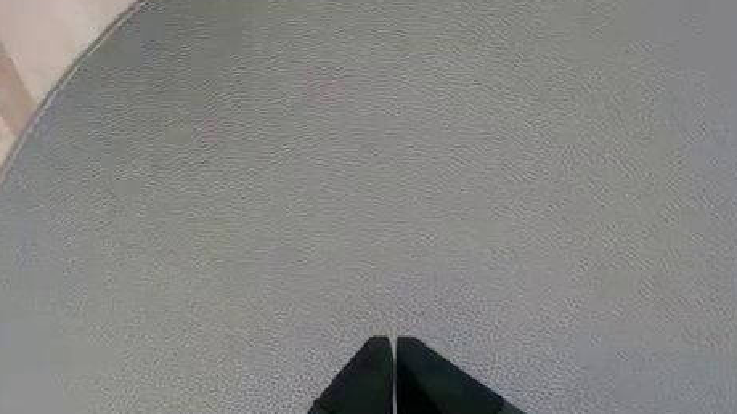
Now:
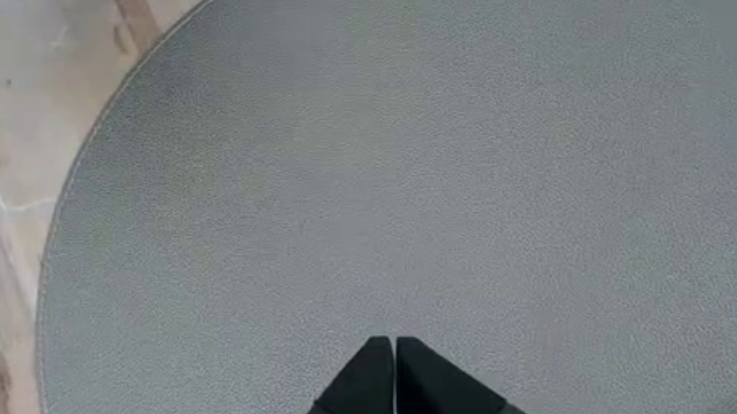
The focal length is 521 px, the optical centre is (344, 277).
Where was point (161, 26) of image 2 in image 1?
[36, 96]
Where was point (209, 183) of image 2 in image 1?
[119, 293]
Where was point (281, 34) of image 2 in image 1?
[185, 80]
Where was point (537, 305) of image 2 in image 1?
[580, 398]
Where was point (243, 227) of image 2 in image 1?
[169, 345]
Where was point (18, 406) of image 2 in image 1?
out of view
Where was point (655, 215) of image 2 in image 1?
[726, 244]
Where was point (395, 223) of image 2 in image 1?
[368, 311]
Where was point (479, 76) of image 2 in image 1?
[450, 90]
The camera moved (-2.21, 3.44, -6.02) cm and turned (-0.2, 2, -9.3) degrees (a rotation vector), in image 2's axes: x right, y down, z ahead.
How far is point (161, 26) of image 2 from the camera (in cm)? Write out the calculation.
In image 1: (36, 96)
Lens distortion: small
With the camera's turn undone = (36, 96) rotated by (0.2, -2, 9.3) degrees = (45, 40)
Disparity in x = 45 − 161 = -116 px
Pixels from centre = 45 − 344 = -299 px
Depth = (focal length × move right − pixels from centre × move ahead) / disparity = (521 × (-2.21) − (-299) × (-6.02)) / (-116) = (-1151.41 − 1799.98) / (-116) = -2951.39 / (-116) = 25.4 cm
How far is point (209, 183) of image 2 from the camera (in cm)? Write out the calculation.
In image 1: (119, 293)
Lens distortion: small
With the camera's turn undone = (119, 293) rotated by (0.2, -2, 9.3) degrees = (98, 253)
Disparity in x = 98 − 209 = -111 px
Pixels from centre = 98 − 344 = -246 px
Depth = (focal length × move right − pixels from centre × move ahead) / disparity = (521 × (-2.21) − (-246) × (-6.02)) / (-111) = (-1151.41 − 1480.92) / (-111) = -2632.33 / (-111) = 23.7 cm
